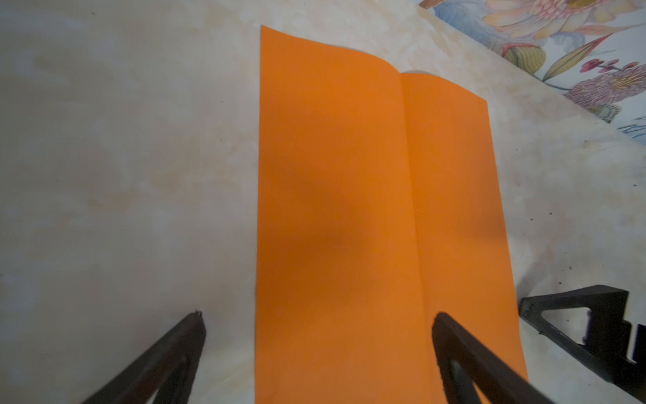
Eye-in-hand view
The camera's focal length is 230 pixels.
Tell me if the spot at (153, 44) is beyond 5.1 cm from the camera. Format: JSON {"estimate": true}
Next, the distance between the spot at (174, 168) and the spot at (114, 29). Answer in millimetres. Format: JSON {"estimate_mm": 62}
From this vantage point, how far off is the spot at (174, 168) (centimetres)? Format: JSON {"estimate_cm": 10.1}
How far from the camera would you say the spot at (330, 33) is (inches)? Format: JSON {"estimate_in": 5.8}
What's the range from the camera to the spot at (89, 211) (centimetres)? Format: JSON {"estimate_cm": 8.8}
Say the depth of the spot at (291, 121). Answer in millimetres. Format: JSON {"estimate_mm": 128}
